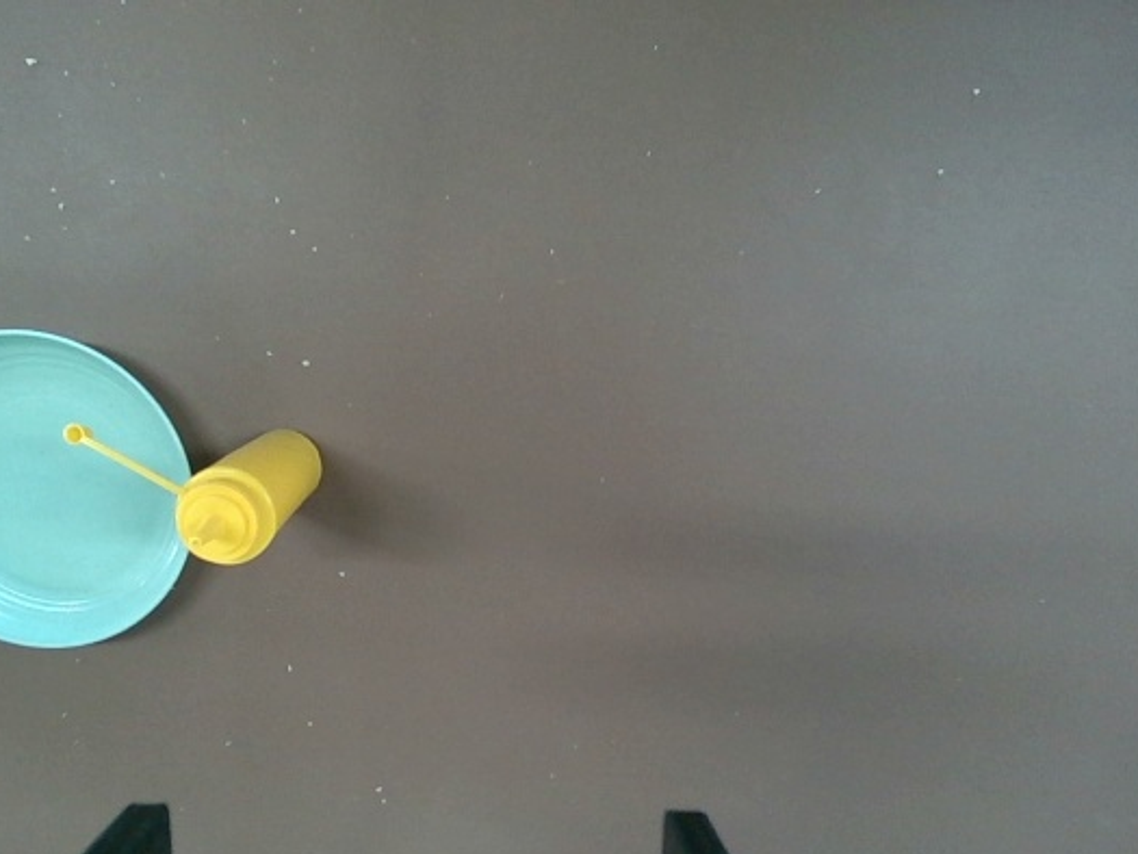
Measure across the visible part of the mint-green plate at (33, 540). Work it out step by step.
Actual size ≈ 19.6 cm
Edge pixels: (29, 332), (29, 644)
Size in pixels = 644 - 332 = 312 px
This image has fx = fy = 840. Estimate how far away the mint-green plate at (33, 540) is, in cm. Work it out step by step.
Distance from the camera = focal length · actual size / size in pixels = 840 · 19.6 / 312 = 52.8 cm
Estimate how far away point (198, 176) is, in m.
0.491
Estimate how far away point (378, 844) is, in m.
0.595
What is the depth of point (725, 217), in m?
0.497
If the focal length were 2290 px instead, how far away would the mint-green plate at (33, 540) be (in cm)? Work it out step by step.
Distance from the camera = focal length · actual size / size in pixels = 2290 · 19.6 / 312 = 143.9 cm
